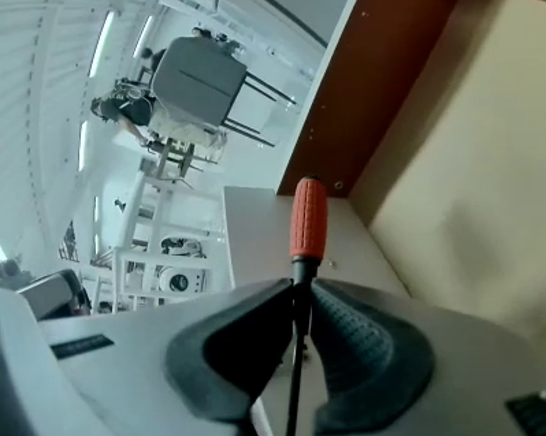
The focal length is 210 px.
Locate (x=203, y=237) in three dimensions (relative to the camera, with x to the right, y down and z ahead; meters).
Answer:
(-0.770, 0.222, 2.284)

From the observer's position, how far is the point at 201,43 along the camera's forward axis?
80.7 centimetres

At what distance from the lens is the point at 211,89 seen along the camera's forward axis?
3.210 feet

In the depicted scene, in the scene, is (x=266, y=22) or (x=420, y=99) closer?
(x=420, y=99)

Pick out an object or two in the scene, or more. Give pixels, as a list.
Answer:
- screwdriver (308,219)

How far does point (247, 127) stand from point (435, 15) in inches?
59.01

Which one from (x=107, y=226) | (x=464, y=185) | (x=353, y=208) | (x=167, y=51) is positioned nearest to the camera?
(x=464, y=185)

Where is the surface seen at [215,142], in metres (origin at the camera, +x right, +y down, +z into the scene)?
(-0.798, -0.995, 2.638)

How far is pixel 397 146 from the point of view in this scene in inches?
7.02

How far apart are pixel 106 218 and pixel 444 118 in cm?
594.2

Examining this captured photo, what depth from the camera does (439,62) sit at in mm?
122

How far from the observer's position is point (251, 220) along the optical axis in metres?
0.19

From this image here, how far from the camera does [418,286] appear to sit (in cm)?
15.9

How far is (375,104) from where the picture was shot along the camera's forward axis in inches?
6.32

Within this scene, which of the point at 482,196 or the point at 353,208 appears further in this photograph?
the point at 353,208

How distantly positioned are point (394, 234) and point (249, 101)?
2.32 m

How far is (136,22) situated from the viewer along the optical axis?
3.14 metres

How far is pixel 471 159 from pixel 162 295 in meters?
2.21
